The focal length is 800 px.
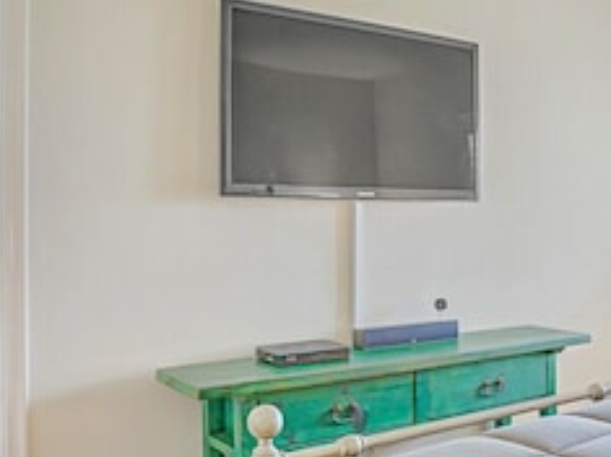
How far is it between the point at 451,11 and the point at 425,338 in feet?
4.28

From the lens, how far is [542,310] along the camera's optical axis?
11.1 ft

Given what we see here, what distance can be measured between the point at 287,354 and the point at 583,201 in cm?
170

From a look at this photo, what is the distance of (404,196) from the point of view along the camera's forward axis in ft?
9.77

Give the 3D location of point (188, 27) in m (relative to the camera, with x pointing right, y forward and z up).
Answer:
(-0.35, 2.70, 0.65)

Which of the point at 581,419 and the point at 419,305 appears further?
the point at 419,305

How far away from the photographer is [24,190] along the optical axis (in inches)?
97.5

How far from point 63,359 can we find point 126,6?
107 cm

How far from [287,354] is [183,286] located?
1.35ft

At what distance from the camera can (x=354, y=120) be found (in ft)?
9.44

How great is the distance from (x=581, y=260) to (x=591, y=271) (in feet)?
0.29

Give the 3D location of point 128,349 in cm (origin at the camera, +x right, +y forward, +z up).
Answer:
(-52, 263, -37)

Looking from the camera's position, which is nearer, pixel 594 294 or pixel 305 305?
pixel 305 305

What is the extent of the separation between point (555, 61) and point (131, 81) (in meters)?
1.82

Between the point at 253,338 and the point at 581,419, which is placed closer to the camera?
the point at 581,419

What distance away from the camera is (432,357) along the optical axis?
2.68 metres

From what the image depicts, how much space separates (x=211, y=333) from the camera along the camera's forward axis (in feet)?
9.02

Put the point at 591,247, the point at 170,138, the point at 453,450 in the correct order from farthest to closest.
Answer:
the point at 591,247 → the point at 170,138 → the point at 453,450

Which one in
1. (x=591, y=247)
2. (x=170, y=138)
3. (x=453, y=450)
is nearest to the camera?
(x=453, y=450)

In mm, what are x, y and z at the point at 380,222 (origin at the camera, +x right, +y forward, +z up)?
(294, 3016, 24)

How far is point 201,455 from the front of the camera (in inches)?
108

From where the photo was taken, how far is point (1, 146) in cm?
247

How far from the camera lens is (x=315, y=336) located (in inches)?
115
